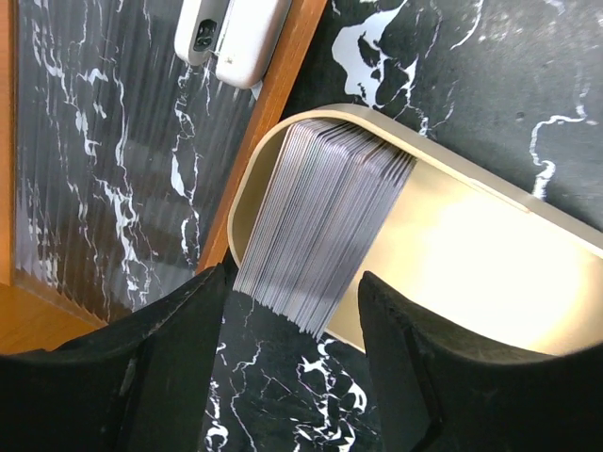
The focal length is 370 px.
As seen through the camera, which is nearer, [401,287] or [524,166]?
[524,166]

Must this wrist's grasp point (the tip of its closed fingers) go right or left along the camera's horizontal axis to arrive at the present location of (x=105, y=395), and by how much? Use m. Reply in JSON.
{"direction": "left", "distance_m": 0.028}

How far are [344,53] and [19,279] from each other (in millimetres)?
327

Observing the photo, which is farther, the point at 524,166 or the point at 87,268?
the point at 87,268

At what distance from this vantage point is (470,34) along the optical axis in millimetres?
155

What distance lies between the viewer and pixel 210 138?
0.215 m

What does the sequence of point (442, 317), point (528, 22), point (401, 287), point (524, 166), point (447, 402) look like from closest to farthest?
1. point (447, 402)
2. point (442, 317)
3. point (528, 22)
4. point (524, 166)
5. point (401, 287)

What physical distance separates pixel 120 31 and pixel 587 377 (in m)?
0.246

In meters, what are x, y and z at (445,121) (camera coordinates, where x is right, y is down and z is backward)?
(0.070, -0.050, -0.172)

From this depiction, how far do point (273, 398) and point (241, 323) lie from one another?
0.073m

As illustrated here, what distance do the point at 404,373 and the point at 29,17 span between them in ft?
0.916

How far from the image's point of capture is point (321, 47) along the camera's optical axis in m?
0.176

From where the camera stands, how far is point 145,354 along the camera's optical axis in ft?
0.235

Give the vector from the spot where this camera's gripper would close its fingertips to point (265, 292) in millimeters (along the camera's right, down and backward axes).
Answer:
(-12, 10, -21)

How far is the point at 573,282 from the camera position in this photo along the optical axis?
17.9 cm

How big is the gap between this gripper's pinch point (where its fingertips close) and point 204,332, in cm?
4.4

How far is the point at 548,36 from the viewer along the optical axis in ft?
0.483

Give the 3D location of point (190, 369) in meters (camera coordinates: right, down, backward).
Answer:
(-0.029, 0.039, -0.102)

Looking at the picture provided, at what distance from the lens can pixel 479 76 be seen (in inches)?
6.32

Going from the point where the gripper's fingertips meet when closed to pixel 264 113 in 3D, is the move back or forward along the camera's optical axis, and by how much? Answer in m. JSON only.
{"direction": "forward", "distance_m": 0.020}

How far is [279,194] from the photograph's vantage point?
0.148 m

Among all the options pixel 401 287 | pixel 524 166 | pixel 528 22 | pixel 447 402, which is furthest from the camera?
pixel 401 287

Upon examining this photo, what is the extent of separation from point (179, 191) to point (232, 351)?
131mm

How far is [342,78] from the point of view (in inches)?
7.04

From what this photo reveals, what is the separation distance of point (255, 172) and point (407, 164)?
67mm

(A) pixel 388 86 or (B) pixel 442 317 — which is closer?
(B) pixel 442 317

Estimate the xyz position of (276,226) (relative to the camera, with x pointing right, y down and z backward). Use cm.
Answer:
(-0.8, -0.1, -15.5)
